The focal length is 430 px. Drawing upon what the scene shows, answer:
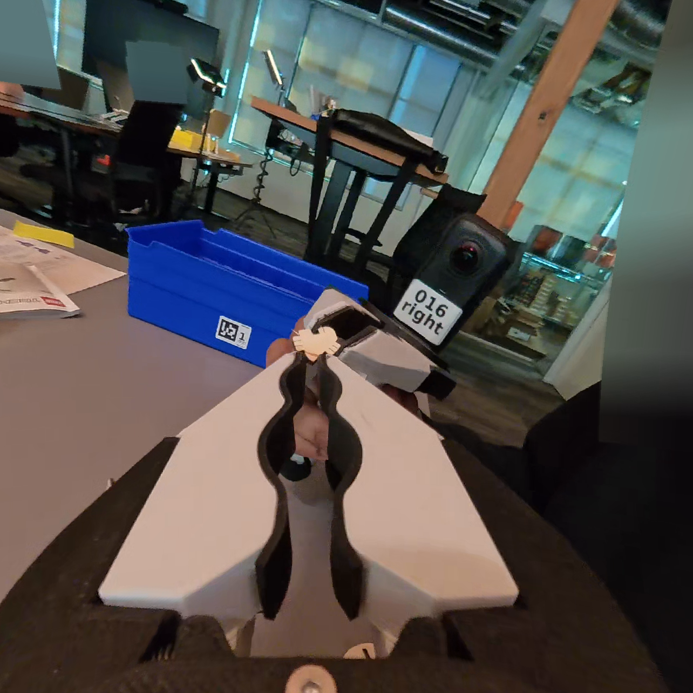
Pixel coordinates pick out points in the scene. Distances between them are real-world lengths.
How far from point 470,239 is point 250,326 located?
0.988ft

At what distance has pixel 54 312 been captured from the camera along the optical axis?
46.3 centimetres

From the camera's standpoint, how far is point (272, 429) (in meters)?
0.096

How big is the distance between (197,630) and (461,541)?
1.70 inches

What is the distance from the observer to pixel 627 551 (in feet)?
0.861

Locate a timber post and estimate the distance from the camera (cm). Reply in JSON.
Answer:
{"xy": [568, 64], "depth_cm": 255.1}

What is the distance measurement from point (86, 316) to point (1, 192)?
277.6 centimetres

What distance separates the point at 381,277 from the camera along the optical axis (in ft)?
8.112

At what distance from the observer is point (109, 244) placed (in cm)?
259.9

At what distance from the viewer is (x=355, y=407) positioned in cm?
10.5

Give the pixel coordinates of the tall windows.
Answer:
[338,64]

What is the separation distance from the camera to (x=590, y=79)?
504.9 cm

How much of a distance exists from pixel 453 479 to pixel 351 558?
27mm

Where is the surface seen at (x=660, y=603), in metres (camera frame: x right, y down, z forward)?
(0.170, 0.142, 0.233)

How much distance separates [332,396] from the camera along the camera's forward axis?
119 mm

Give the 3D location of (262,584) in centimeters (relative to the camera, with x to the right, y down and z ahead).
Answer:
(-1.4, 3.8, 6.5)
